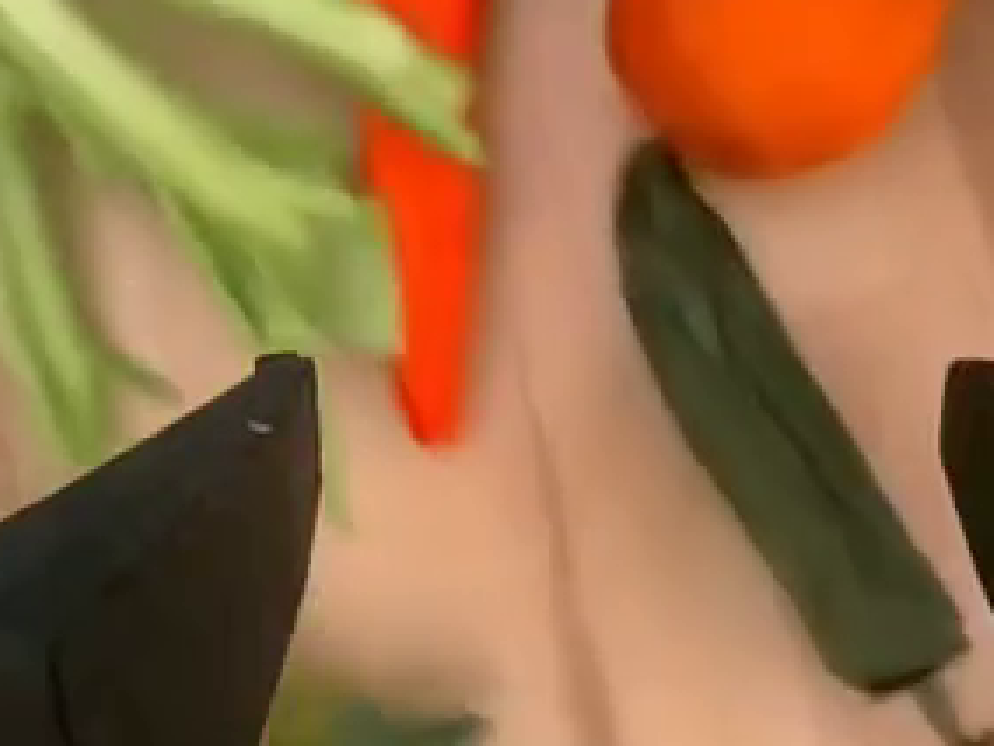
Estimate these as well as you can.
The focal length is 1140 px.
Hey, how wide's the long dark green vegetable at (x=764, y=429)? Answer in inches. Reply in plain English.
Roughly 1.3 inches.
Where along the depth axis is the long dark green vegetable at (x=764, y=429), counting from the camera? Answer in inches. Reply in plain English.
Looks like 10.3 inches.
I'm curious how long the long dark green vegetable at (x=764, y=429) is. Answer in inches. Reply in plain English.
Around 5.1 inches, longest side.
